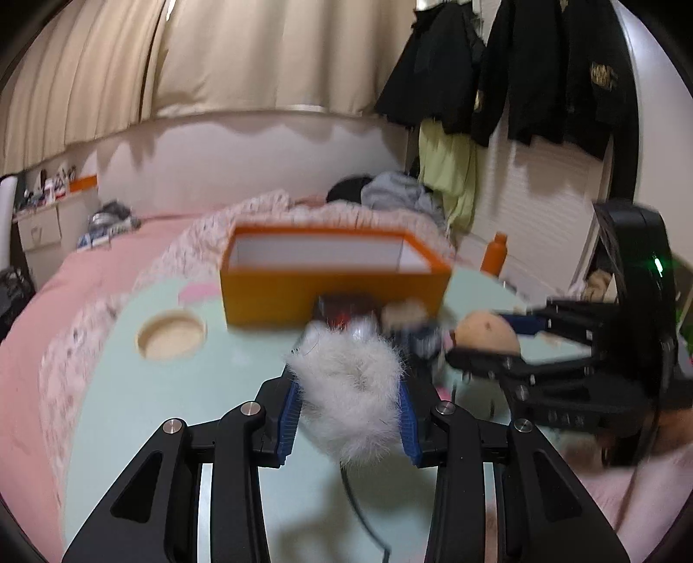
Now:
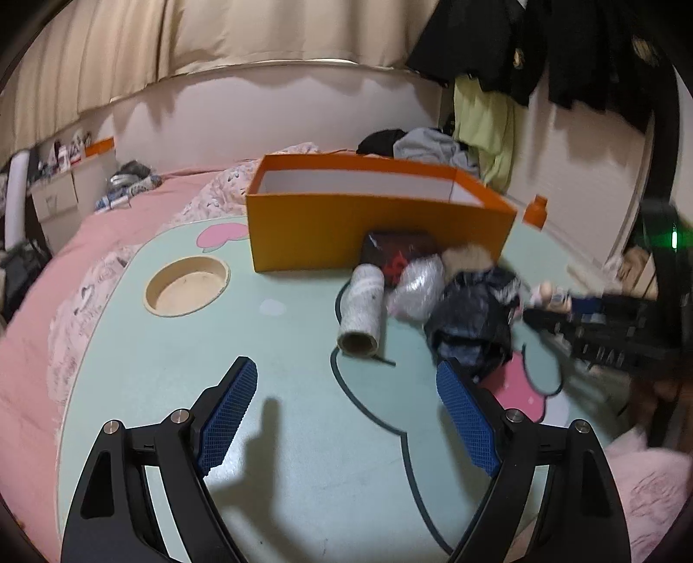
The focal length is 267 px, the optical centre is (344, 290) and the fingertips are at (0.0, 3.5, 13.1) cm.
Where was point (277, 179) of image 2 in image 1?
[247, 249]
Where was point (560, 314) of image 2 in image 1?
[492, 357]
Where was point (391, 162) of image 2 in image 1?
[348, 226]
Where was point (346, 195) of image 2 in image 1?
[302, 272]
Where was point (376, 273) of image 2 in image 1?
[323, 329]
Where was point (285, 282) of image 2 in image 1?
[251, 335]
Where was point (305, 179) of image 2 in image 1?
[271, 248]
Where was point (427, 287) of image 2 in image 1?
[361, 343]
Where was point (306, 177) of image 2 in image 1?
[271, 246]
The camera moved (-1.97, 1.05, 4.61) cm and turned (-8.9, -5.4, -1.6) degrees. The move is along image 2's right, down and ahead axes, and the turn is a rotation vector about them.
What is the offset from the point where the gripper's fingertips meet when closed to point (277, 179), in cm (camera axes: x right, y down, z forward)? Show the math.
Match in image 1: (247, 249)
Lens distortion: too large to triangulate
Estimated depth ≈ 27.1 cm
Right of the camera ≈ -7.4 cm
Down from the camera ≈ -12.3 cm
Offset = (right, down, depth) - fingertips = (-7.4, -12.3, 27.1) - (0.0, 3.5, 13.1) = (-7.4, -15.8, 14.0) cm
Is that point where the fingertips would close? no
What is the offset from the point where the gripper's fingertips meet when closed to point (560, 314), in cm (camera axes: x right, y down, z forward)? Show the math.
Match in image 1: (492, 357)
Lens distortion: too large to triangulate
Estimated depth ≈ 15.5 cm
Right of the camera ≈ 16.7 cm
Down from the camera ≈ 1.9 cm
Offset = (right, down, depth) - fingertips = (16.7, 1.9, 15.5) - (0.0, 3.5, 13.1) = (16.7, -1.6, 2.4) cm
Is that point where the fingertips would close? no
